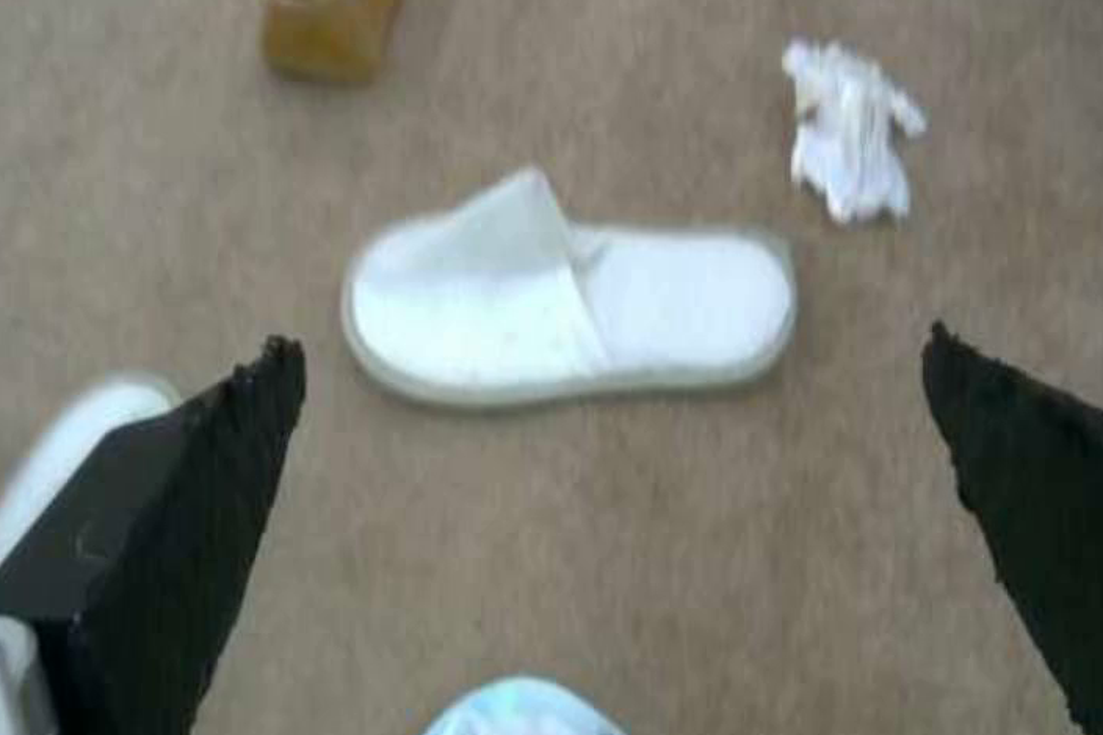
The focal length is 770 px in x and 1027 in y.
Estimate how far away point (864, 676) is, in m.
0.377
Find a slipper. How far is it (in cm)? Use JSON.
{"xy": [486, 304], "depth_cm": 45.4}
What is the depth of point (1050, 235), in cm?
48.5
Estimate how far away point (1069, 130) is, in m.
0.523
